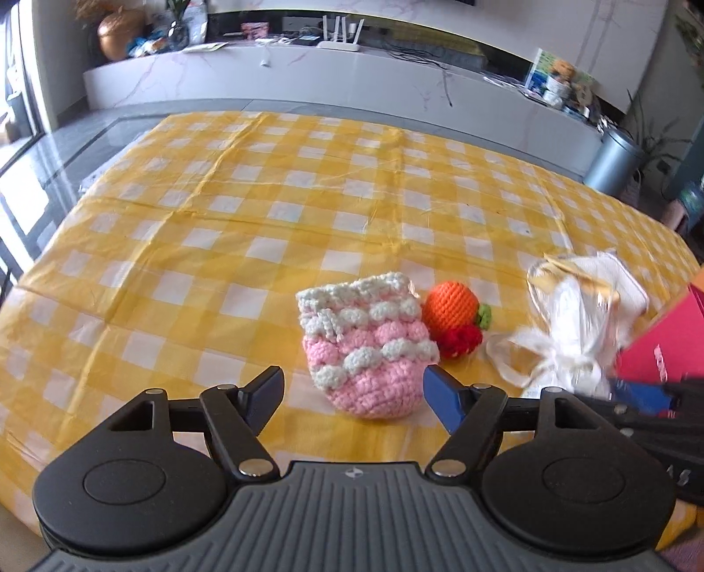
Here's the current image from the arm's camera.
What depth would a depth sensor at the camera report for the spot at x=144, y=274? Round it. Reply in plain English.
=> It's 0.23 metres away.
From where this photo was taken, how far away is the spot at x=185, y=77? Round it. Reply in plain English.
=> It's 1.28 metres away.
I want to know how far the spot at x=494, y=193 is from the camera. Round it. Reply in plain English.
=> The depth is 0.38 metres.
Camera-to-spot at x=508, y=66 range? Round it. Reply in plain English.
=> Roughly 1.32 metres.
Depth reading at the spot at x=81, y=246? Round it. Reply in plain English.
=> Roughly 0.24 metres from the viewpoint.
what depth is the spot at x=464, y=72 at
Round it. Reply in plain English.
=> It's 1.29 metres away.
